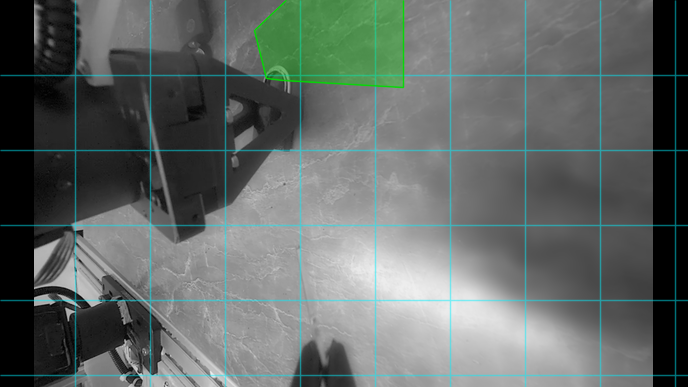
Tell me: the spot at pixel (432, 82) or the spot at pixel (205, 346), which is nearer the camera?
spot at pixel (432, 82)

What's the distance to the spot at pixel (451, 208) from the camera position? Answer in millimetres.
143

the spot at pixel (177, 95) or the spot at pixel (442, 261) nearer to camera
spot at pixel (177, 95)

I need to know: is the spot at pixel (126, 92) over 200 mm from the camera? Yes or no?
No.

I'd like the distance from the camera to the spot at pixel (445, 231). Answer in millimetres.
146

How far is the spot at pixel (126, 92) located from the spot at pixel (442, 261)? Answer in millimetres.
151

